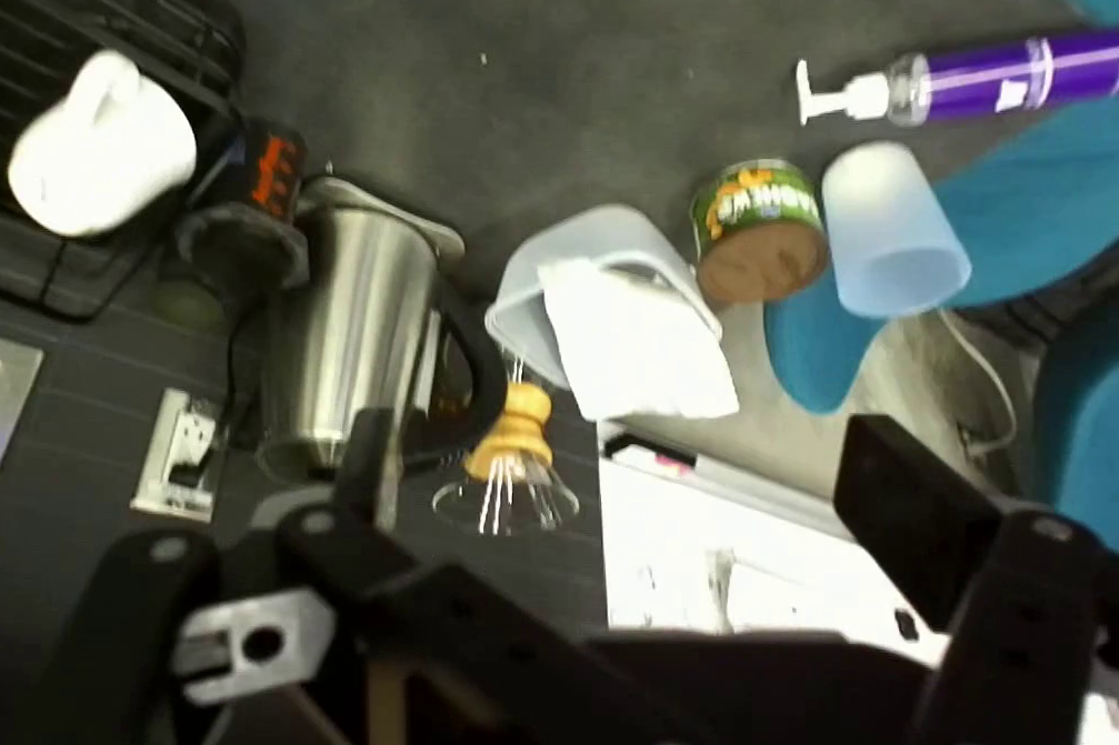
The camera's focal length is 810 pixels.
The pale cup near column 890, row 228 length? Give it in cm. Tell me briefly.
Probably 14 cm.

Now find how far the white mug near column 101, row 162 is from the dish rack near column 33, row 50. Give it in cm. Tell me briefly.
Somewhere around 9 cm.

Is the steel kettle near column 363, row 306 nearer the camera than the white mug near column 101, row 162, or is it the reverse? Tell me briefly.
The white mug is the nearer one.

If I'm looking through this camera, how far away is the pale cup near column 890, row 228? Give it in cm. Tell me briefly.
Looks like 62 cm.

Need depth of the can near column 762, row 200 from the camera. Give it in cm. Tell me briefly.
Roughly 66 cm from the viewpoint.

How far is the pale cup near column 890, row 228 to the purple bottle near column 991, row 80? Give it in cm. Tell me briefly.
About 12 cm apart.

